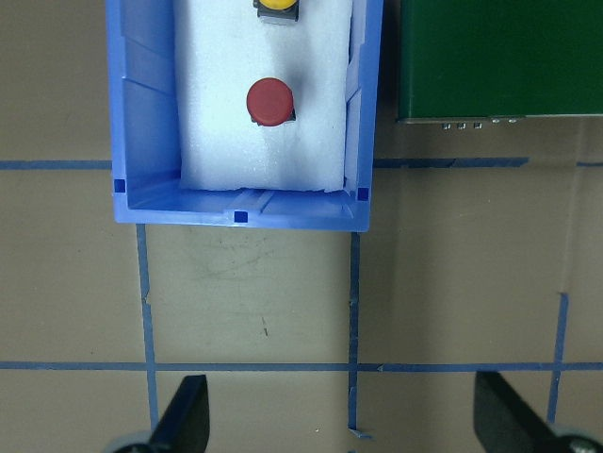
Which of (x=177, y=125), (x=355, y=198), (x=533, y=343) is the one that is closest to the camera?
(x=355, y=198)

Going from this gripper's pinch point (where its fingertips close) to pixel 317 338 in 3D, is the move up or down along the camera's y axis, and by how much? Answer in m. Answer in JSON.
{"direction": "down", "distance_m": 0.070}

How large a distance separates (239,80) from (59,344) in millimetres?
368

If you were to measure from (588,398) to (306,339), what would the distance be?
1.125 ft

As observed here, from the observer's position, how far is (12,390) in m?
0.52

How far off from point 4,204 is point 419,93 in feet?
1.48

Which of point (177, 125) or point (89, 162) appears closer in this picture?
point (177, 125)

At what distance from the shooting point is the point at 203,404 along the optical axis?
14.1 cm

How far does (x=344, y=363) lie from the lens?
0.51 metres

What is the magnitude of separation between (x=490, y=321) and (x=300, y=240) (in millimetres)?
237

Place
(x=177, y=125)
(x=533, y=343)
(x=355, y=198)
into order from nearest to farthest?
(x=355, y=198) < (x=177, y=125) < (x=533, y=343)

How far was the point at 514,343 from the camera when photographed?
0.50 meters

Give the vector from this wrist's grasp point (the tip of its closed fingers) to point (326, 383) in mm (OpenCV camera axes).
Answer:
(14, 125, 355)

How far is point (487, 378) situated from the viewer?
137mm

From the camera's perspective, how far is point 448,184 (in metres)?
0.47

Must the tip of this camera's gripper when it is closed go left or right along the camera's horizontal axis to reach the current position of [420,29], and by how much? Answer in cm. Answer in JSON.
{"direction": "right", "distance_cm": 8.8}

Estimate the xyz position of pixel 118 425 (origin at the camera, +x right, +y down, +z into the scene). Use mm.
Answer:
(-225, 238, 529)

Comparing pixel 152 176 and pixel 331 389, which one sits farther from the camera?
pixel 331 389

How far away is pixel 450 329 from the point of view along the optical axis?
0.50m

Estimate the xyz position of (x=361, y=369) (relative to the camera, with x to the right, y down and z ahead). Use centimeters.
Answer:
(6.7, 16.5, 51.1)

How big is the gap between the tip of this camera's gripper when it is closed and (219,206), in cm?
23.5

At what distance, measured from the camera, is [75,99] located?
1.504 ft

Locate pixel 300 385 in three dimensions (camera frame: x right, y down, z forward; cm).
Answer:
(-0.5, 18.5, 51.6)

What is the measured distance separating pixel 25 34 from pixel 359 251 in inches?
16.38

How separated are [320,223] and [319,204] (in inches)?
2.29

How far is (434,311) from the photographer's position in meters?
0.50

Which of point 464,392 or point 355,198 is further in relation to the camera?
point 464,392
